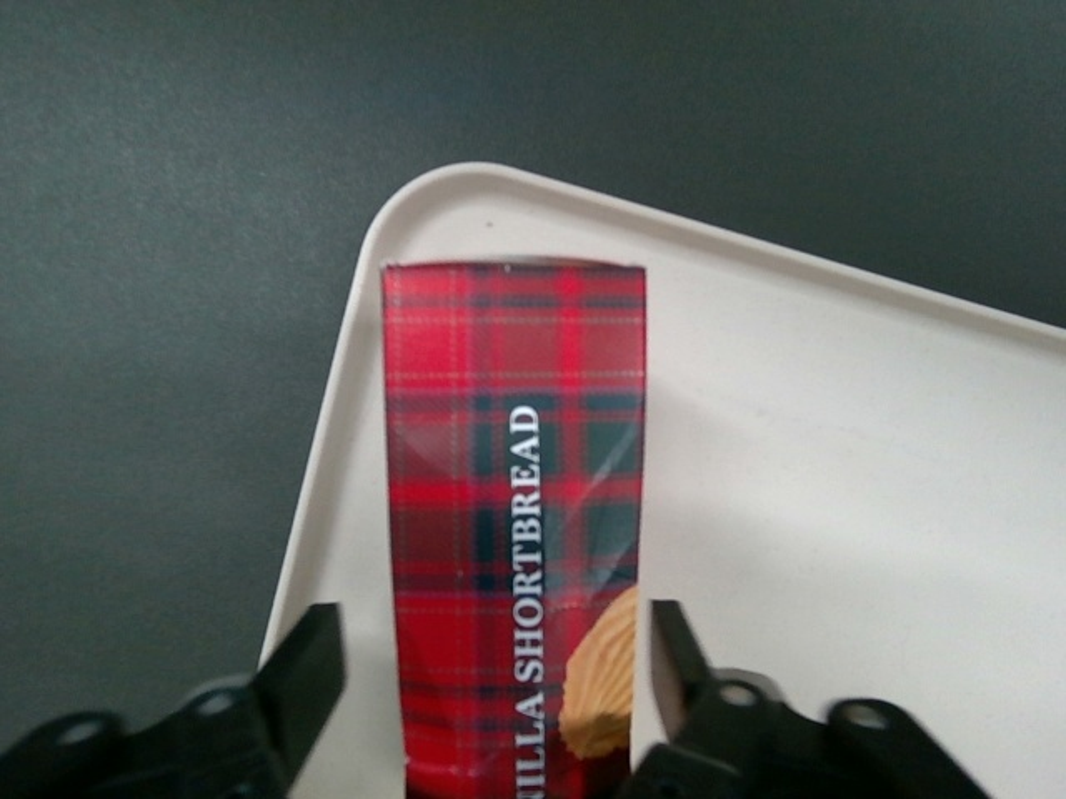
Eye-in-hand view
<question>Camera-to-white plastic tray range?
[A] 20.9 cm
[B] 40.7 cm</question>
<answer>A</answer>
